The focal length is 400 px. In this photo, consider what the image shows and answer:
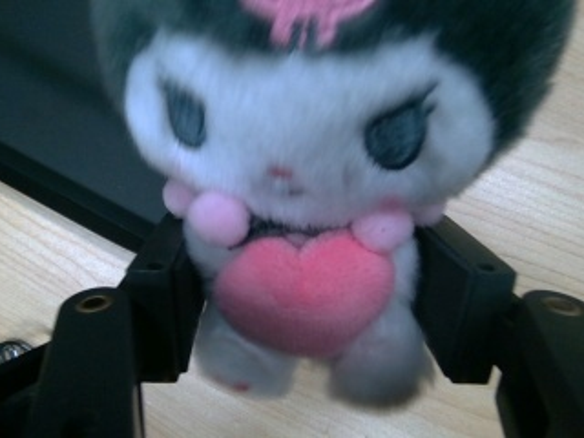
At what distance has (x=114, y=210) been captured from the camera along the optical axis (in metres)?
0.19

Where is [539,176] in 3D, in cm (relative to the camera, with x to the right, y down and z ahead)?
(11.5, -2.0, 19.0)

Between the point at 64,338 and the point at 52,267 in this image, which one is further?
the point at 52,267

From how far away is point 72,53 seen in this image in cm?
19.5

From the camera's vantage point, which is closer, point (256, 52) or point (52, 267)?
point (256, 52)

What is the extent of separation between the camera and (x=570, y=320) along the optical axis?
67 mm

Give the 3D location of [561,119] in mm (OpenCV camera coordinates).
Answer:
(125, -46, 191)

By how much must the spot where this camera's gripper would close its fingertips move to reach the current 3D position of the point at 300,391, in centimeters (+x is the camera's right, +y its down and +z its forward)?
(0.1, 7.6, 7.7)

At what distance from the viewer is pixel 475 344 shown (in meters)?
0.08

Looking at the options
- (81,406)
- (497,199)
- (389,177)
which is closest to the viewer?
(81,406)

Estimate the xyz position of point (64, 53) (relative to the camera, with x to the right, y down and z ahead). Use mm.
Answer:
(-116, -85, 195)

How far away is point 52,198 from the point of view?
0.643ft

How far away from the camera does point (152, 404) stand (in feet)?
0.63

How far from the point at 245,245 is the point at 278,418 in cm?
14.3

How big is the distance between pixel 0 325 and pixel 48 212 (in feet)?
0.21

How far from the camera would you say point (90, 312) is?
6.5 centimetres

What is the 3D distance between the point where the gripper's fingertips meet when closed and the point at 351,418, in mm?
119

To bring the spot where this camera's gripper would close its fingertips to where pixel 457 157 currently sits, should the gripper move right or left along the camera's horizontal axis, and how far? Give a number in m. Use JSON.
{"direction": "right", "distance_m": 0.026}

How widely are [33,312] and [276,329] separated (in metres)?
0.18

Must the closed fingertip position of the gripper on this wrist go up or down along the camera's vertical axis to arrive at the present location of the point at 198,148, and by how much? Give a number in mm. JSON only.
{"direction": "up", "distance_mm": 19}

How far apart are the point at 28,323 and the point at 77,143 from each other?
9.6cm

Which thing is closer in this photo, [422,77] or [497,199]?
[422,77]

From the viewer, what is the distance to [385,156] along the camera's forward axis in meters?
0.07

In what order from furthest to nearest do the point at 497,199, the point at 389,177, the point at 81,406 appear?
the point at 497,199 → the point at 389,177 → the point at 81,406

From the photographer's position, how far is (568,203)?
18.9cm

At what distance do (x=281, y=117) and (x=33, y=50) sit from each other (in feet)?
0.65
